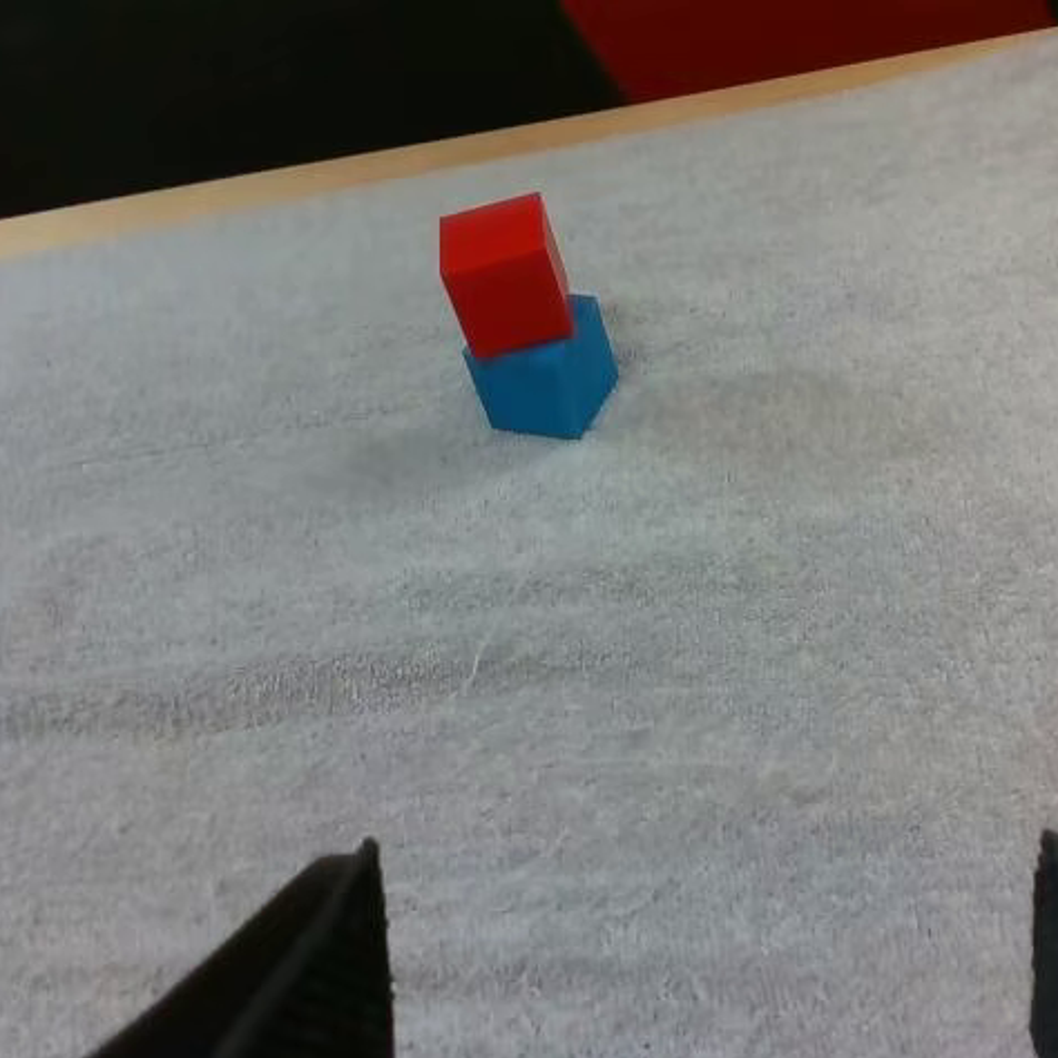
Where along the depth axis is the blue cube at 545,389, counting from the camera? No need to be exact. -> Its depth is about 51 cm.
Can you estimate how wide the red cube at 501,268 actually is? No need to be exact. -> I'd estimate 4 cm.
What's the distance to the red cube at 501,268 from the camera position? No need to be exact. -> The red cube at 501,268 sits about 48 cm away.
